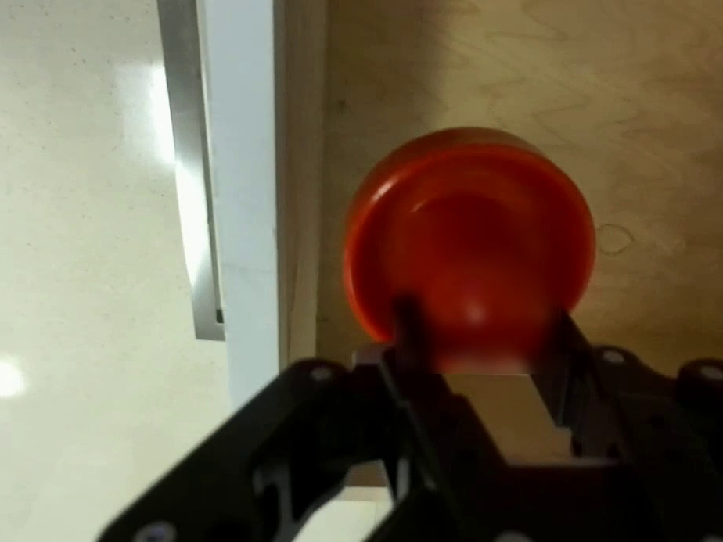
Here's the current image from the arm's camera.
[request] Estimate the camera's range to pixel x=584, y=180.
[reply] 31.1 cm
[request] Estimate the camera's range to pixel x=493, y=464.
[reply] 8.6 cm
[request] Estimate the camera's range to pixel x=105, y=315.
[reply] 35.8 cm
